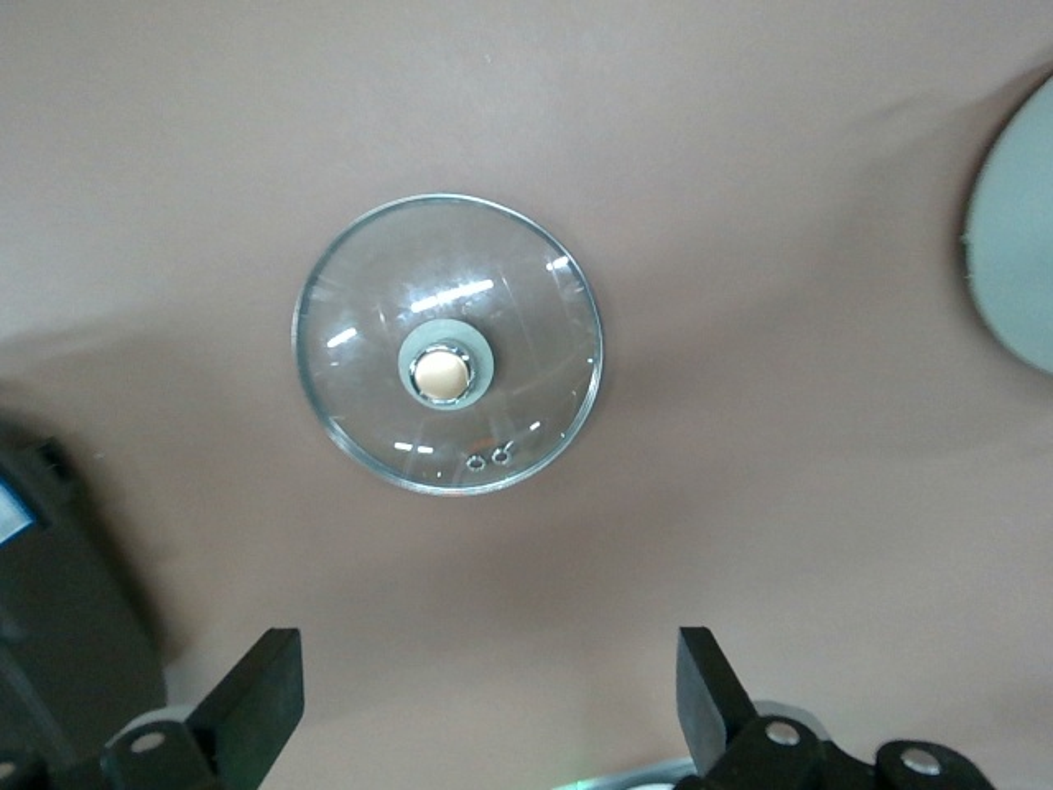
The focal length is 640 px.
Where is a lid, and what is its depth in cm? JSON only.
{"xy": [448, 364], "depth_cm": 44.5}
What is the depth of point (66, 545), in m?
0.481
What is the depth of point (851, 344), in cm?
50.2
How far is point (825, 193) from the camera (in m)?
0.466
